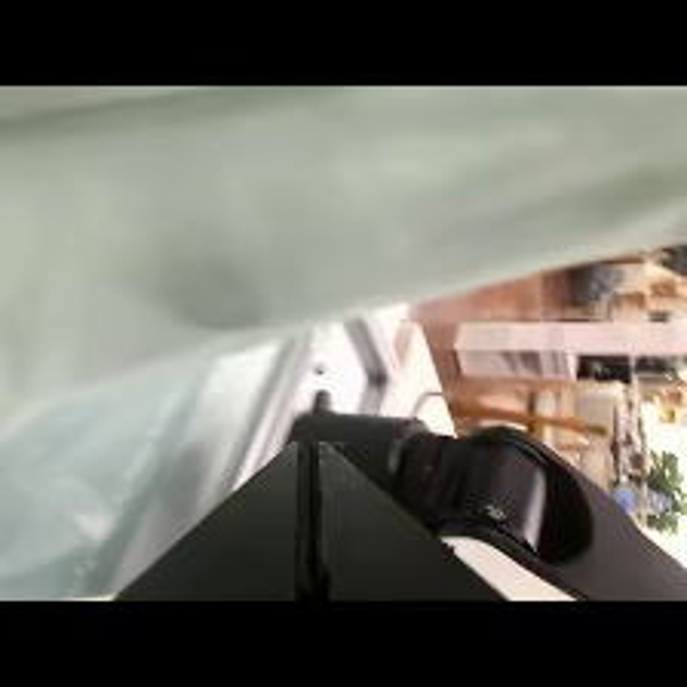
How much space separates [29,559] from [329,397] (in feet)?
0.806

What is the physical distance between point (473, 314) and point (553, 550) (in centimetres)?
354.0

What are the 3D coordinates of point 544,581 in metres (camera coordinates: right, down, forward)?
(0.108, 0.109, 0.353)

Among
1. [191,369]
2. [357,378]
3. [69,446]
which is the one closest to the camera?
[69,446]

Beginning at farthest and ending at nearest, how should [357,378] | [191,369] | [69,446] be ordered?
[357,378], [191,369], [69,446]

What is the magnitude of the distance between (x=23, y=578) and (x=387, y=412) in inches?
16.04

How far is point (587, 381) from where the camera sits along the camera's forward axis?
3.631 metres

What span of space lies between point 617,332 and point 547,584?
3.388m

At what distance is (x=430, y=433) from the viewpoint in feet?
1.371

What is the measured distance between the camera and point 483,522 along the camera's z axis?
1.199 feet

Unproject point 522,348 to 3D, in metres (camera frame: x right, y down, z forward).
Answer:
(1.005, -0.036, 3.650)

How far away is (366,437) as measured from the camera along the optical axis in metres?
0.414

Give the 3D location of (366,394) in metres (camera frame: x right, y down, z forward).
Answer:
(0.039, 0.032, 0.617)

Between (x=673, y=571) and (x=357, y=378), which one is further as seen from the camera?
(x=357, y=378)

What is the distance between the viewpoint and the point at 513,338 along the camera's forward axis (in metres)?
3.686

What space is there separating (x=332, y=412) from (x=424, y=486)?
89mm

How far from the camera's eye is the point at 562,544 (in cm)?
38.0

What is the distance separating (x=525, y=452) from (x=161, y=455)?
200 mm

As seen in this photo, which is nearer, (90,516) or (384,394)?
(90,516)

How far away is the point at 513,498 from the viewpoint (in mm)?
379

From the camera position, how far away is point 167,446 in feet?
1.180

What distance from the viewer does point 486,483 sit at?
1.269ft
